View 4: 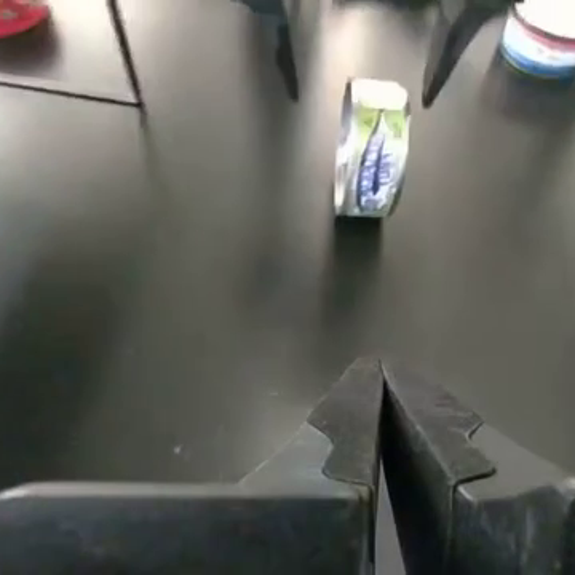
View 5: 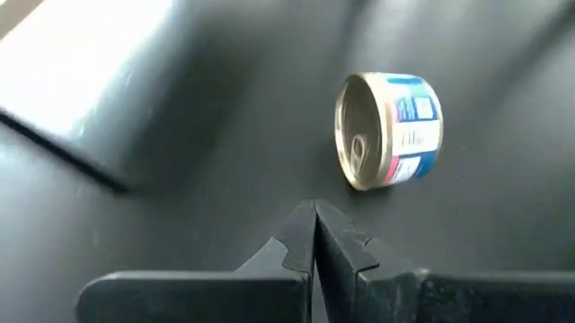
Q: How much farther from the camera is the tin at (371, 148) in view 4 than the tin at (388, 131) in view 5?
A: 11.4 cm.
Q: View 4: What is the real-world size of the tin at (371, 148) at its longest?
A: 8.1 cm.
